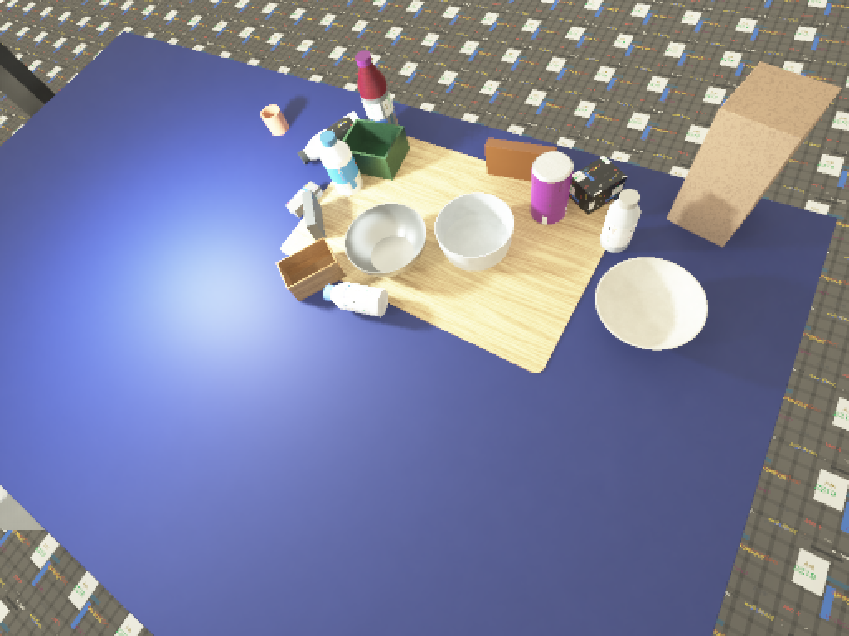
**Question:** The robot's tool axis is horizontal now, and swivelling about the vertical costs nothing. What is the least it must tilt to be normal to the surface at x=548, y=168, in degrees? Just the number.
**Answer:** 89

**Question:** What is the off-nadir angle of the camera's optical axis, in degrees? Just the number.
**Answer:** 27

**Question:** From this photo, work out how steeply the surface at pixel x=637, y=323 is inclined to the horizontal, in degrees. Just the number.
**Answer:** 2

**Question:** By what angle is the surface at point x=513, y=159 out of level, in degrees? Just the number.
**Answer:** 90

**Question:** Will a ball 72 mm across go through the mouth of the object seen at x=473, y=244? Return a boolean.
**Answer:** true

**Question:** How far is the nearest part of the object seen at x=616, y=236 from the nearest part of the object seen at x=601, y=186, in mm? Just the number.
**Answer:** 46

